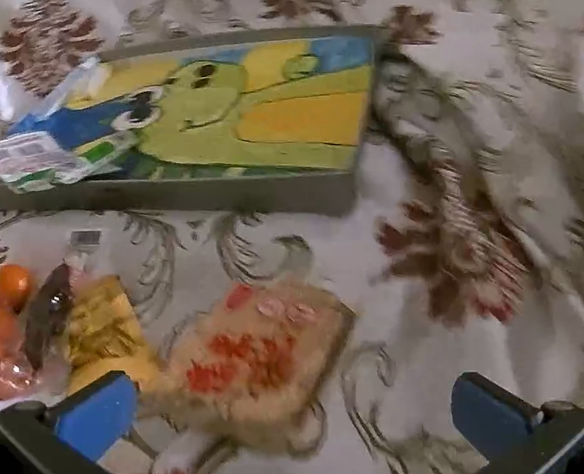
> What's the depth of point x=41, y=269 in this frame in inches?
13.4 inches
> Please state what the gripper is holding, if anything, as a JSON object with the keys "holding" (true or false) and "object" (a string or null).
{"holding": false, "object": null}
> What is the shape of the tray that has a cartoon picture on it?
Rectangular, with a raised rim
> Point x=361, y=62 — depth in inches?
19.1 inches
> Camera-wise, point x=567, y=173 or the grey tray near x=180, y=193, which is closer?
Point x=567, y=173
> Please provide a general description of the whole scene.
A grey-rimmed tray with a colourful cartoon picture rests on a pale cloth with a brown and grey floral pattern, and a clear plastic wrapper lies at its left end. In front of it are several packaged items, including a tan one with red markings and a yellow one. Two blue gripper fingertips appear at the lower edge of the view.
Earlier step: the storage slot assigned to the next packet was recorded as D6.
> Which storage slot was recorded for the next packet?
The storage slot recorded for the next packet was D6.
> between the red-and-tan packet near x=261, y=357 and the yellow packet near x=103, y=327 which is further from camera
The yellow packet
